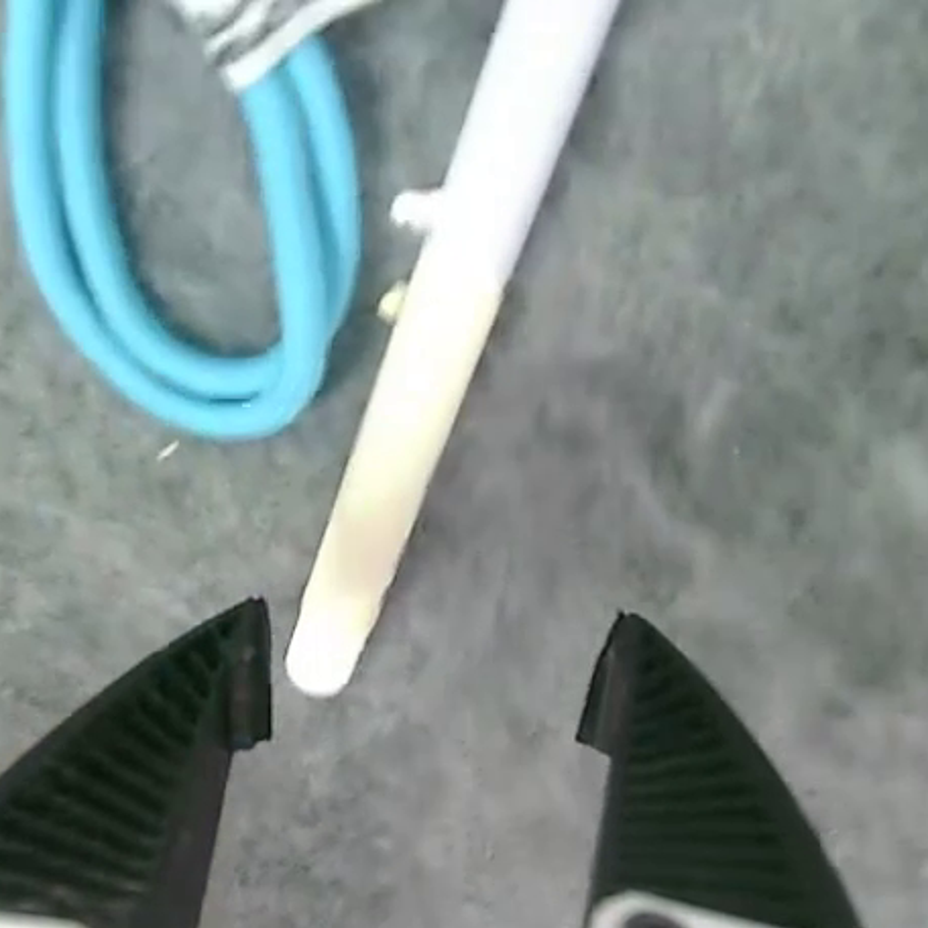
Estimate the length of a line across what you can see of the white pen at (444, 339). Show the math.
Real size ≈ 1.3 cm
Edges: (396, 321), (482, 354)
Size in pixels = √((482 - 396)² + (354 - 321)²) = 92 px
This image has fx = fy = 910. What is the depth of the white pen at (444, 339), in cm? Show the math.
Distance = focal length × real size / size in pixels = 910 × 1.3 / 92 = 12.9 cm
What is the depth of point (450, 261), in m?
0.120
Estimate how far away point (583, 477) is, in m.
0.140
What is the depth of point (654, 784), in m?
0.095
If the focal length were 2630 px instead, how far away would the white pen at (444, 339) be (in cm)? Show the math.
Distance = focal length × real size / size in pixels = 2630 × 1.3 / 92 = 37.2 cm
